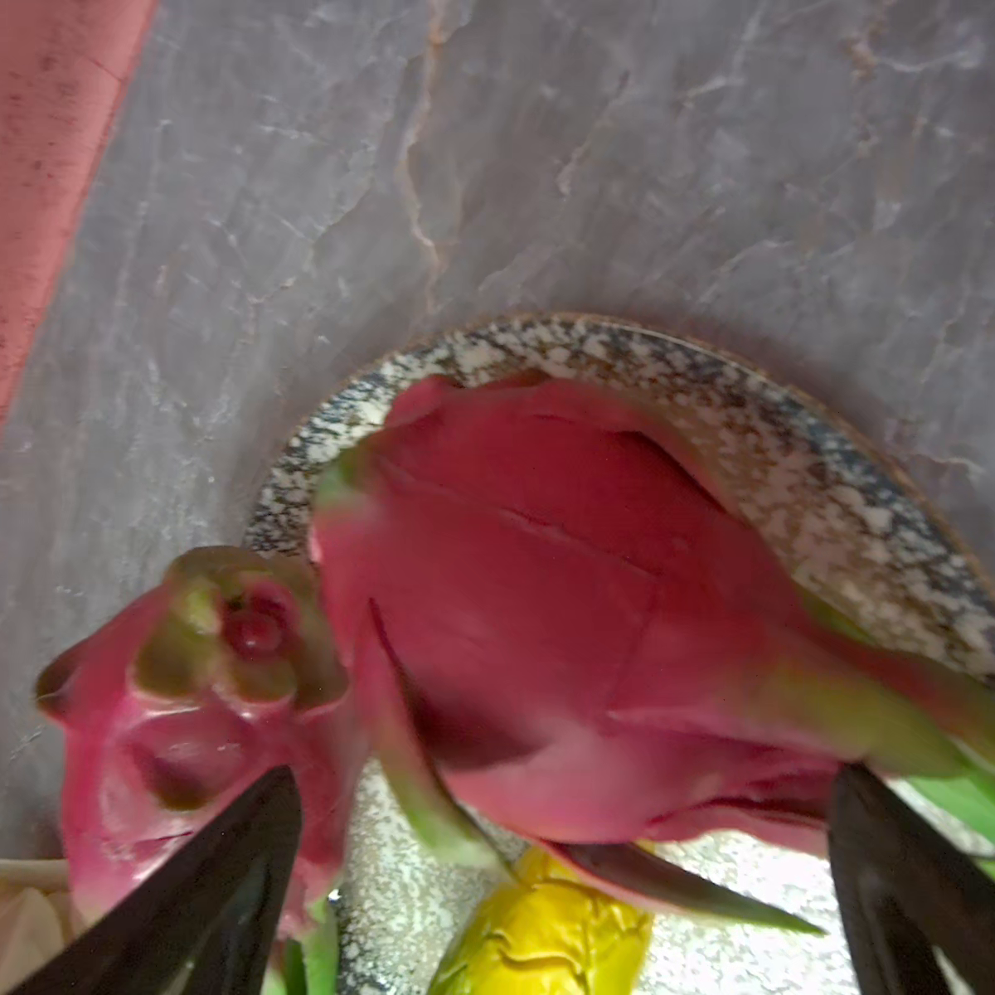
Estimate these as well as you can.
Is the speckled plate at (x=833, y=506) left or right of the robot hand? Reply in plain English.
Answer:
I'm going with right.
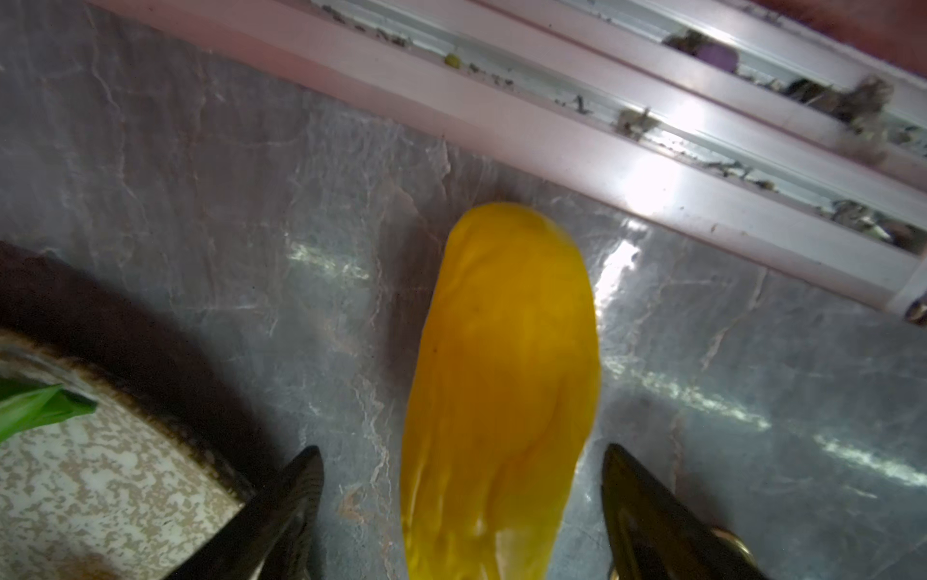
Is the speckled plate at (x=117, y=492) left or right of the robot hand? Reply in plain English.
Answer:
I'm going with left.
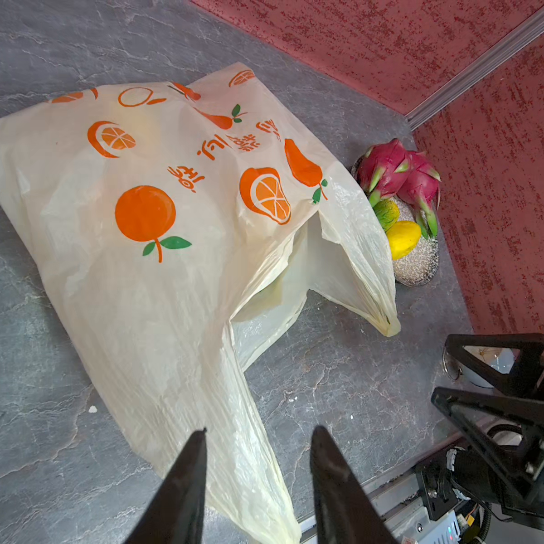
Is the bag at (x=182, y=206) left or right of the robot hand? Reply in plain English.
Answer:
I'm going with left.
